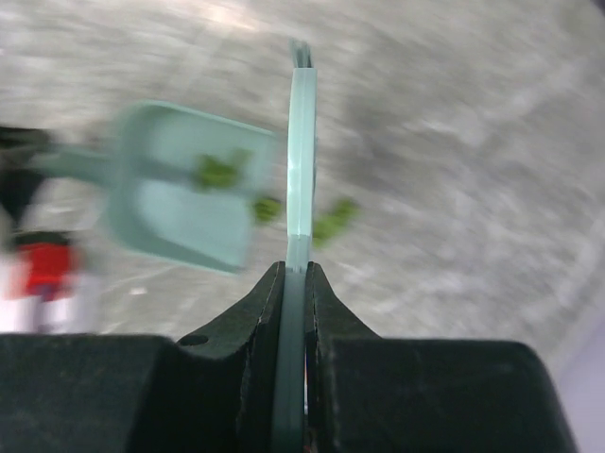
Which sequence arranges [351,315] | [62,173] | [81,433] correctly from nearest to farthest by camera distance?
[81,433] → [351,315] → [62,173]

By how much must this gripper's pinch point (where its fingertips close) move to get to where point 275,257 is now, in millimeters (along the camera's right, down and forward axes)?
(-27, 13, 206)

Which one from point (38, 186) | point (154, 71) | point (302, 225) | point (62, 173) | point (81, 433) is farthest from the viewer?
point (62, 173)

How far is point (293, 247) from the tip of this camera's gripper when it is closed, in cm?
1.3

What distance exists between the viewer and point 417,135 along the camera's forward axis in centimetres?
30.9

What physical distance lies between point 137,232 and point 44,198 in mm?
93

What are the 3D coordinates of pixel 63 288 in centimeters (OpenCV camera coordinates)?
(-11.3, 2.9, 16.9)

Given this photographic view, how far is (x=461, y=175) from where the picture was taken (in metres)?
0.318

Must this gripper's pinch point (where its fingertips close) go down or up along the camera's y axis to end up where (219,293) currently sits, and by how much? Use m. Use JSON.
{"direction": "down", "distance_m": 0.051}

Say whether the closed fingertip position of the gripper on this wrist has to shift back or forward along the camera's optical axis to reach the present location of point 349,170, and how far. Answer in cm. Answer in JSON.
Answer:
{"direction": "forward", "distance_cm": 17.3}

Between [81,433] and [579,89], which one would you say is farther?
[579,89]

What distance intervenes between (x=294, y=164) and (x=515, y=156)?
250 millimetres

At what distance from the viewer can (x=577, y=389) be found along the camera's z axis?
389mm

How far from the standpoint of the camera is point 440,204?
328mm

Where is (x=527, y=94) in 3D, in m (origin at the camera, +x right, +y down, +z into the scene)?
(0.173, -0.104, 0.293)

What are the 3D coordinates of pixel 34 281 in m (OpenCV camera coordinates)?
(-0.118, 0.025, 0.158)

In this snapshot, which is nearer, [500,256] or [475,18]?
[475,18]

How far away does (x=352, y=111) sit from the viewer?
0.306 meters

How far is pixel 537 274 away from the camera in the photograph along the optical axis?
34.5 centimetres

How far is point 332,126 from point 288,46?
71mm

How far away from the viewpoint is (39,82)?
1.028 feet

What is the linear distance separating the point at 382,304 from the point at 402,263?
0.156ft

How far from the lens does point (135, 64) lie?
304mm

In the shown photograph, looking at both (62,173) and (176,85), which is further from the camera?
(62,173)

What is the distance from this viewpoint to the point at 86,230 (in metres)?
0.359

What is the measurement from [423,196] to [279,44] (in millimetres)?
175

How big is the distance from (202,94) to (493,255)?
0.967 ft
